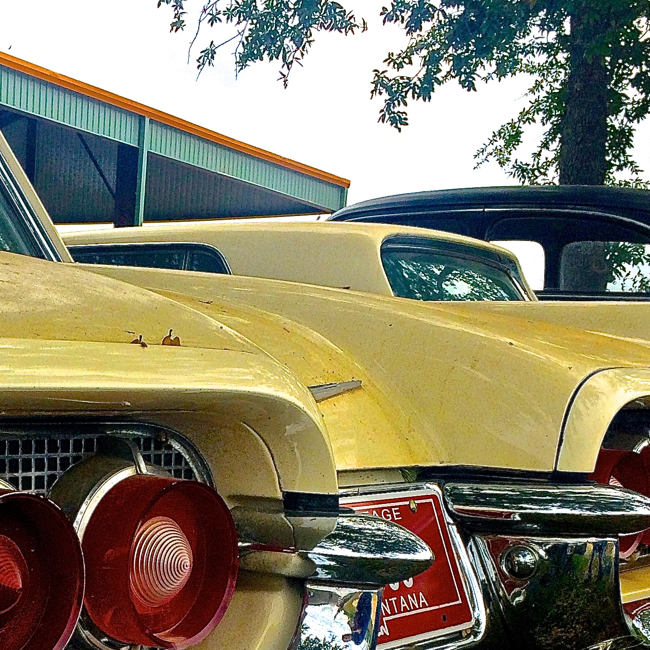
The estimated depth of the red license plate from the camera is 1.49 meters.
